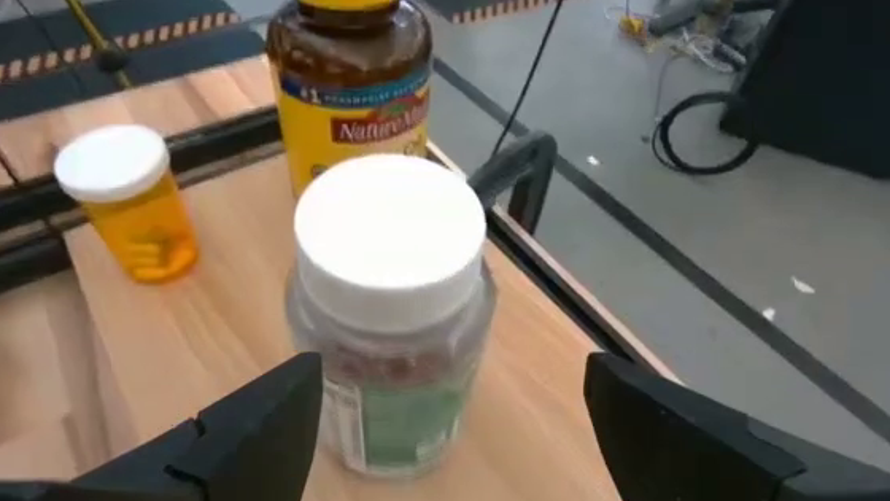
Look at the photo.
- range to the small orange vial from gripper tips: 0.180 meters
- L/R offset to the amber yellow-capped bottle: Left: 0.036 meters
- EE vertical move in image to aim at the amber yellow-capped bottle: Up
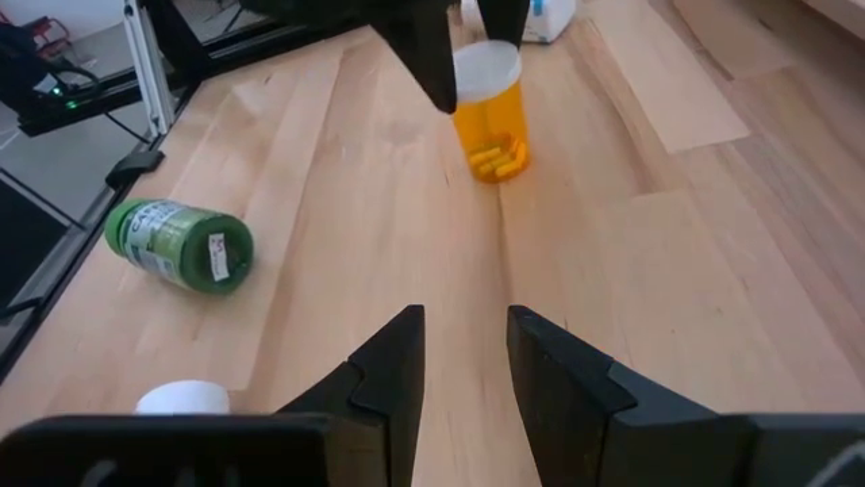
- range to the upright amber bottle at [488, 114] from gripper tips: 0.147 meters
